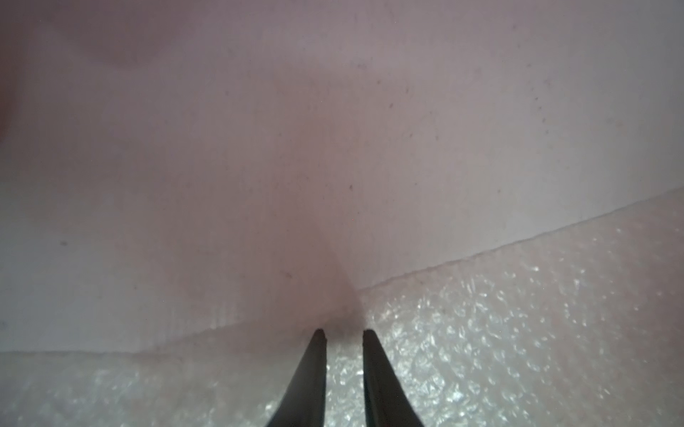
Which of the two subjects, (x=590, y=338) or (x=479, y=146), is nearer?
(x=479, y=146)

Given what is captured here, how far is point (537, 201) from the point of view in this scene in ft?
0.334

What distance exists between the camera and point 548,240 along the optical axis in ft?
0.350

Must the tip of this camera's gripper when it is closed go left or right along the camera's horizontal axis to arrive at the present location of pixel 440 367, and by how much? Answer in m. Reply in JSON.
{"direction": "right", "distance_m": 0.046}

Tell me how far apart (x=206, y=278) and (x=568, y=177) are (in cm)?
15.2

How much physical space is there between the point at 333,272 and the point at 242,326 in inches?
1.59

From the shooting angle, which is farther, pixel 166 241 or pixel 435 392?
pixel 435 392

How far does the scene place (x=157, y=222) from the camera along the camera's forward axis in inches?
3.20

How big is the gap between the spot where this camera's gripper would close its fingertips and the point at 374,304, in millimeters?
20

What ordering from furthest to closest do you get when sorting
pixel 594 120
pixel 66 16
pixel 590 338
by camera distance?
pixel 590 338 > pixel 594 120 > pixel 66 16

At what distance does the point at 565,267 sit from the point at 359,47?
0.422 feet

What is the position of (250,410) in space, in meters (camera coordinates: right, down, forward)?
(-0.038, 0.079, 0.100)

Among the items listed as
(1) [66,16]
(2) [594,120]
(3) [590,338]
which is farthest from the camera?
(3) [590,338]

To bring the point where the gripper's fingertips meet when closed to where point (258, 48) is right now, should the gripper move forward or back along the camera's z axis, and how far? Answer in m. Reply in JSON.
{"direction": "back", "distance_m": 0.018}

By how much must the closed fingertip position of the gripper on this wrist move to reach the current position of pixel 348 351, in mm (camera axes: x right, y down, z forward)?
(3, 6, 7)

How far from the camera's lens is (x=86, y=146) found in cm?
7.4

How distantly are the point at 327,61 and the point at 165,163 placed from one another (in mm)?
63

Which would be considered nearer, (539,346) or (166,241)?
(166,241)

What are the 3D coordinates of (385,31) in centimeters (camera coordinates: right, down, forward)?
(1.5, -5.7, 8.2)

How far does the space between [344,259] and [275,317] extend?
35mm

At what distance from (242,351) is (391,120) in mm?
101

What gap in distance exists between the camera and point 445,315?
10.7 centimetres

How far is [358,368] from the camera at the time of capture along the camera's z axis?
10.5 cm

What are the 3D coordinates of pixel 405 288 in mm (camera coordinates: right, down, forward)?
(27, 31, 101)

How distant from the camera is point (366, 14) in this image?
80 millimetres

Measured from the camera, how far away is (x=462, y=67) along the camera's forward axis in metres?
0.087

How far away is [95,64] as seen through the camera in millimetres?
71
